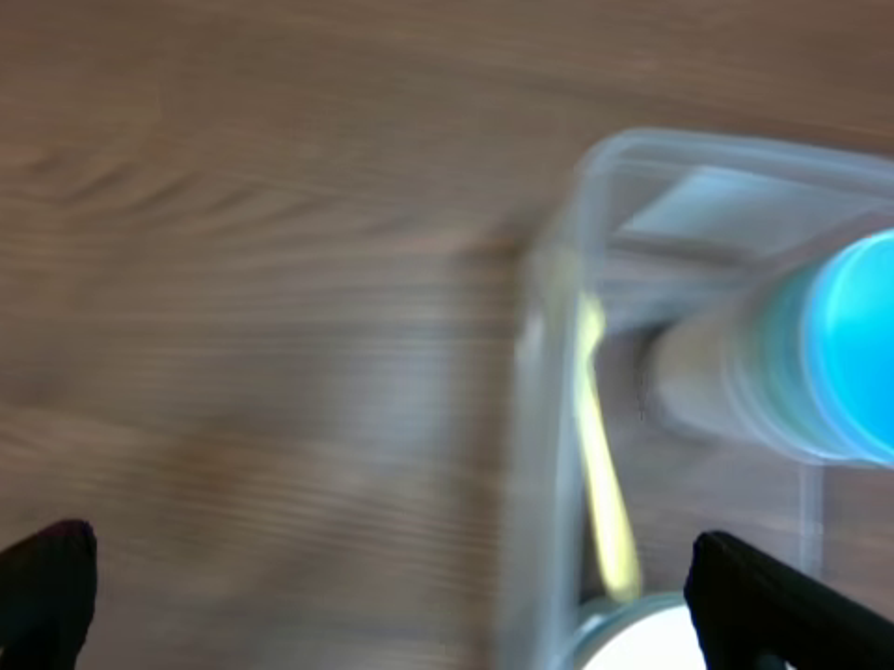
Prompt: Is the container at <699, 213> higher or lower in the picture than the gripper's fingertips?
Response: higher

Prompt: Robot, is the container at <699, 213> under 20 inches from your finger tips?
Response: yes

